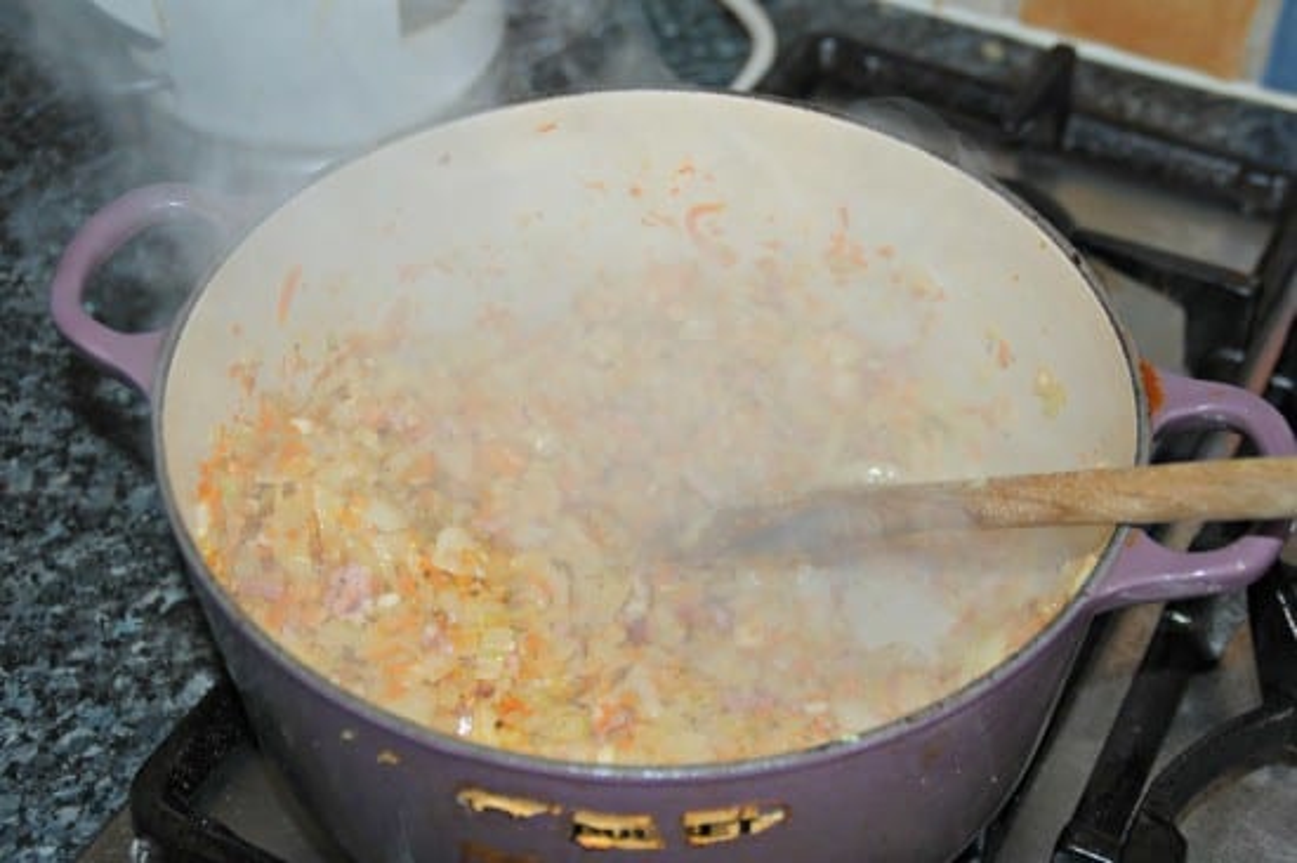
The distance from the camera to point column 635, row 248 comes out to eighty-six centimetres.
The scene depth at the pot rim is fifty-seven centimetres.
Between point column 557, row 302 and the pot handle located at column 100, row 248, the one lying at greater depth is point column 557, row 302.
